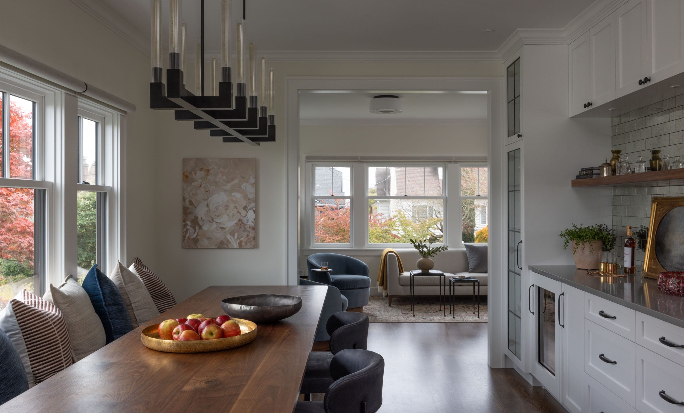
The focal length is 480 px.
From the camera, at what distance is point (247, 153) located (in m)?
4.12

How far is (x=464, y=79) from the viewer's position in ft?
13.3

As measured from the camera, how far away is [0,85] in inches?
93.9

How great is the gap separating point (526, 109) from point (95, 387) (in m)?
3.28

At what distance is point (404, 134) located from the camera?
24.5 ft

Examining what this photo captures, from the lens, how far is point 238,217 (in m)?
4.10

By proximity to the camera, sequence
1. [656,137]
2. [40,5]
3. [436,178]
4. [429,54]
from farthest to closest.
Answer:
[436,178] > [429,54] > [656,137] > [40,5]

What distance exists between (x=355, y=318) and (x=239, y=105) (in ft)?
4.44

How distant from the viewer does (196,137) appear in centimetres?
414

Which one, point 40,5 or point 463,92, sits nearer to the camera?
point 40,5

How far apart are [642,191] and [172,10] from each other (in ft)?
10.2

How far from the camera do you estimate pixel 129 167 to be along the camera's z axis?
3.64 meters

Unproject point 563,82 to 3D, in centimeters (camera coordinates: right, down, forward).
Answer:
(167, -94, 359)

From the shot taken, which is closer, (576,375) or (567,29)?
(576,375)

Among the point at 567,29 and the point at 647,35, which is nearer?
the point at 647,35

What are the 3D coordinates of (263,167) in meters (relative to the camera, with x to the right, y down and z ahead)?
(-0.68, -0.33, 4.11)

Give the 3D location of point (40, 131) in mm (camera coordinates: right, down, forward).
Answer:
(-1718, -427, 2711)

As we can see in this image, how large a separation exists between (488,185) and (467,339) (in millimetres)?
1815

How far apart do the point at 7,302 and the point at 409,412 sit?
242 cm

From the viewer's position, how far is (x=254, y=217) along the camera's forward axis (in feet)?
13.4

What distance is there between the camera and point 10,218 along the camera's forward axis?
2471 mm

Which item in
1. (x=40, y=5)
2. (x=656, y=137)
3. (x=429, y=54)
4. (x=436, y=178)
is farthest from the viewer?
(x=436, y=178)

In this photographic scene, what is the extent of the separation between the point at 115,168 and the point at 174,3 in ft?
7.05
